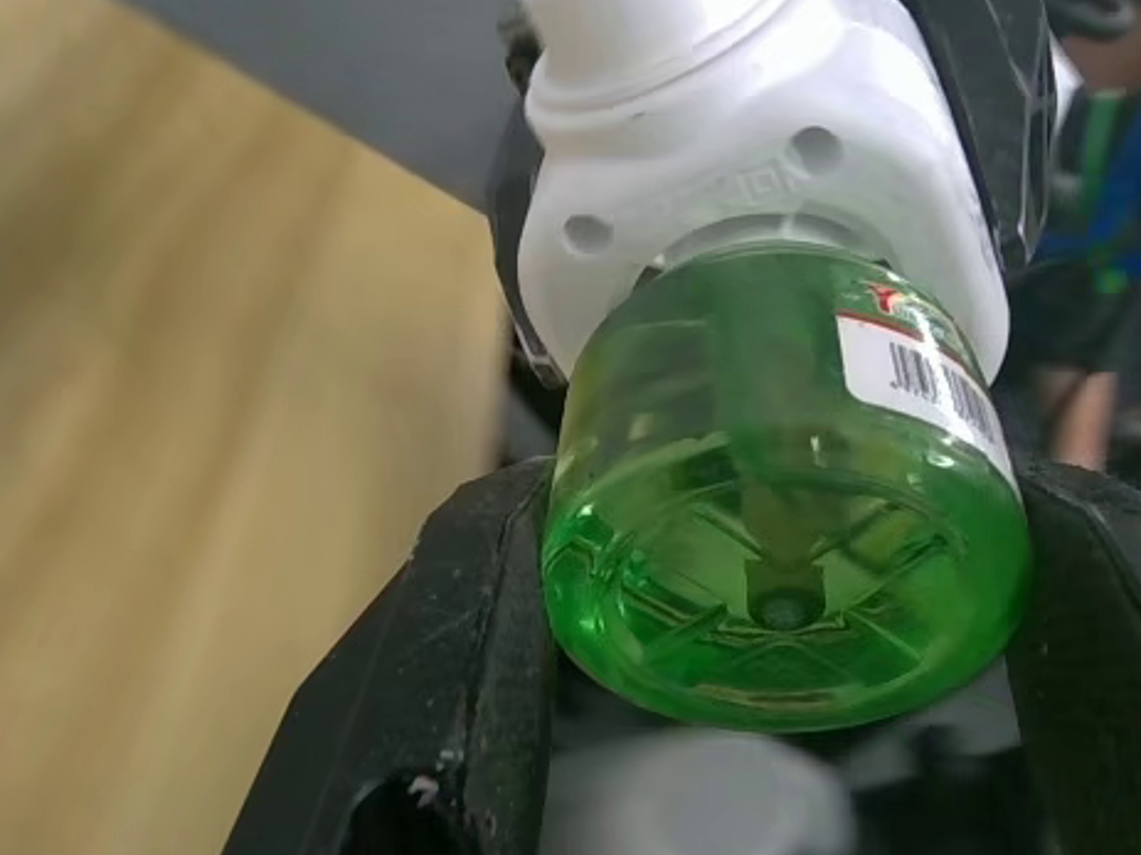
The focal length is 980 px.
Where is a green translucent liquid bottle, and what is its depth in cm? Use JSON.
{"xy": [787, 548], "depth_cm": 7.8}
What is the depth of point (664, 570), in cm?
8.1
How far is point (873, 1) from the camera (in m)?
0.104
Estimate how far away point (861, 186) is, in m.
0.096
